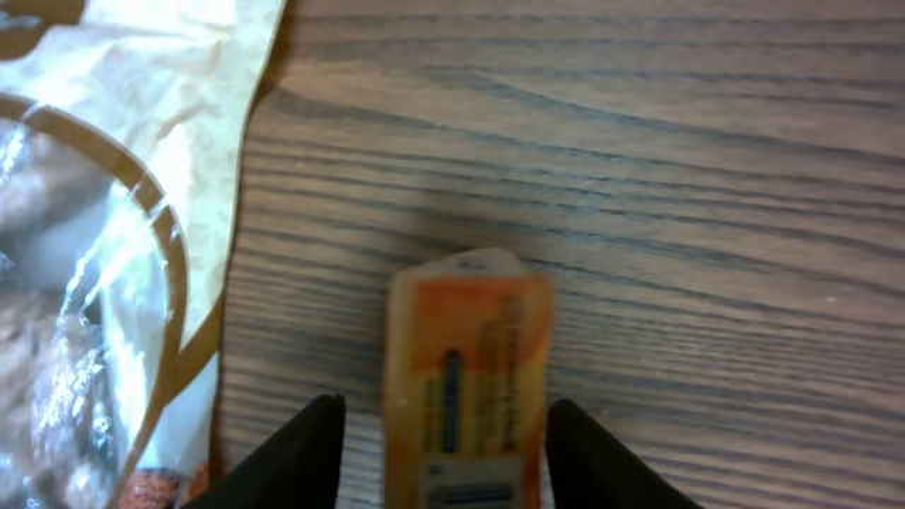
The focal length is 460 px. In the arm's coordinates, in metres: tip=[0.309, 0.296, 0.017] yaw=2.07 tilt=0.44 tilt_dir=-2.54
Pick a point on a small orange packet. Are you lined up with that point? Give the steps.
Small orange packet: at (470, 375)
Where the gripper would land: (447, 421)
Gap right in the picture ≈ 0.005 m
Gap up in the picture ≈ 0.015 m
Picture right, in the arm's axes = (cos(yaw), sin(yaw)) = (cos(2.07), sin(2.07)) = (-0.479, 0.878)
Picture up, in the arm's axes = (-sin(yaw), cos(yaw)) = (-0.878, -0.479)
Move = gap right × picture right + gap up × picture up = 0.005 × (-0.479, 0.878) + 0.015 × (-0.878, -0.479) = (-0.016, -0.003) m
New position = tip + move = (0.309, 0.296) + (-0.016, -0.003) = (0.293, 0.293) m
Distance to move = √((-0.016)² + (-0.003)²) = 0.016 m
Lined up (within 0.02 m)? 0.016 < 0.02, so yes
